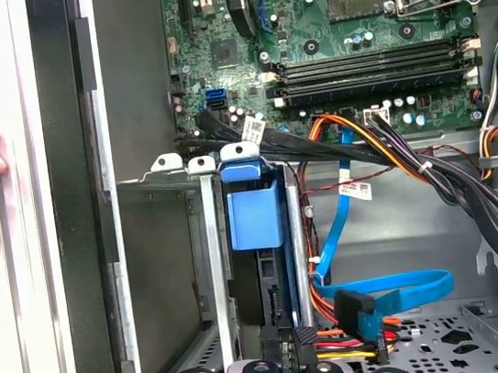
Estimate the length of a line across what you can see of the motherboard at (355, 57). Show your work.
Physical size ≈ 24.3 cm
Edge pixels: (169, 57), (479, 57)
Size in the image = 479 - 169 = 310 px
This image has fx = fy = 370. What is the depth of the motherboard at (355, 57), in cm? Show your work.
Distance = focal length * physical size / size in the image = 370 * 24.3 / 310 = 29.0 cm
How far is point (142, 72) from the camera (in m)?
0.25
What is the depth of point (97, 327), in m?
0.16
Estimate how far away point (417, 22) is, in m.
0.28
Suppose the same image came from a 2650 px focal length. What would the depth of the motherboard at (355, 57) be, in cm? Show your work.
Distance = focal length * physical size / size in the image = 2650 * 24.3 / 310 = 207.7 cm
